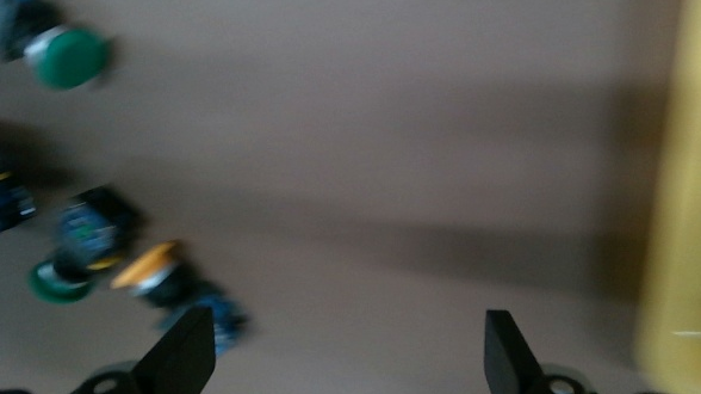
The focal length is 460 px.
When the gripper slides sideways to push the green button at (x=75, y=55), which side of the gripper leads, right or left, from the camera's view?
left
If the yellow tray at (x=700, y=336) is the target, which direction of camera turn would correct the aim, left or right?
right
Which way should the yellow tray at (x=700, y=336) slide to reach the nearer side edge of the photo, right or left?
right
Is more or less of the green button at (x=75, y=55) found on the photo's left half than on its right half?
more
